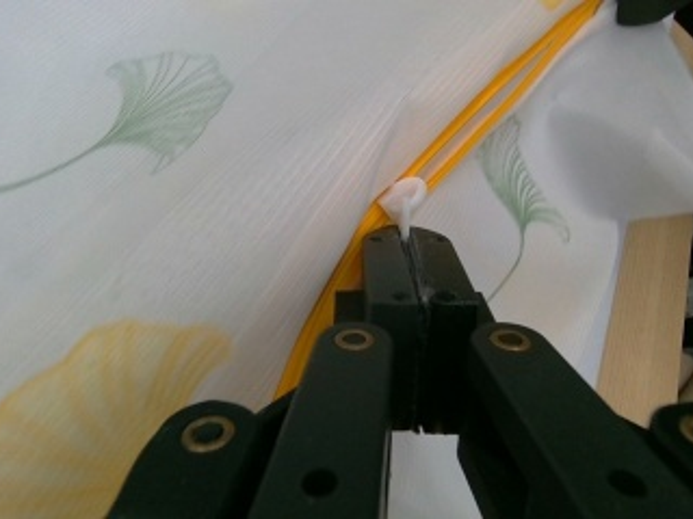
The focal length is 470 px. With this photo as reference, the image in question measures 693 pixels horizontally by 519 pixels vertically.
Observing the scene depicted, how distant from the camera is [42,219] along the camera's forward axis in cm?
11.5

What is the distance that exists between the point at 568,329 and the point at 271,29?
0.496ft

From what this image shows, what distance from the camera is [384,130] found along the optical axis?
0.479ft

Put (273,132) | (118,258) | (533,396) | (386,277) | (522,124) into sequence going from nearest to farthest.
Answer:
(533,396)
(386,277)
(118,258)
(273,132)
(522,124)

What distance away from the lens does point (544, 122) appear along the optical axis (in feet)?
0.635

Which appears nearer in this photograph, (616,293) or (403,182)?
(403,182)

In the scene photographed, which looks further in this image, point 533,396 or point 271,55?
point 271,55

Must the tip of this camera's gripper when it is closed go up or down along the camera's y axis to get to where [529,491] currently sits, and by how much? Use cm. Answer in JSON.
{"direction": "down", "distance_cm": 2.6}

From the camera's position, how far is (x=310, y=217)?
0.125 meters

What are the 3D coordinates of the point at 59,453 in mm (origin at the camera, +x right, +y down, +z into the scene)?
(-62, 42, 103)

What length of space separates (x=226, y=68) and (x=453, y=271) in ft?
0.334

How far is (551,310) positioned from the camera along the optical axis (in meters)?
0.173

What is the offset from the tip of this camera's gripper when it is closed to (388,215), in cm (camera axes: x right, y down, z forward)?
(0.0, -1.5, 2.5)

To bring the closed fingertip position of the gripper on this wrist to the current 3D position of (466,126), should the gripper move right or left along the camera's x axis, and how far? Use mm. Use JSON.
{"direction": "right", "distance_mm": 31}

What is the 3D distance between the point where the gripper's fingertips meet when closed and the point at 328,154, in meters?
0.046

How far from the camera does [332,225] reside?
12.8 centimetres

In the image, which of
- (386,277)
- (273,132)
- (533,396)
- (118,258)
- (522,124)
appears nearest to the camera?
(533,396)

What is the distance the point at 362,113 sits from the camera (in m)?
0.151

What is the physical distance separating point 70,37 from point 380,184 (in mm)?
96

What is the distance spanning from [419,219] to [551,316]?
0.064m

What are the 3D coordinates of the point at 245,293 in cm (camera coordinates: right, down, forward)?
(-2.7, 0.9, 12.8)

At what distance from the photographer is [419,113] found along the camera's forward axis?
15.8 centimetres

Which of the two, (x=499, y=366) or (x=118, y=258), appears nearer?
(x=499, y=366)

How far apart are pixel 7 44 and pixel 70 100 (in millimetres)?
21

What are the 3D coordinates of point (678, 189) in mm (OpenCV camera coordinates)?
(130, -28, 180)

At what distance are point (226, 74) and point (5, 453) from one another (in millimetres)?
115

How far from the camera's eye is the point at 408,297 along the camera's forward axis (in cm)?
8.5
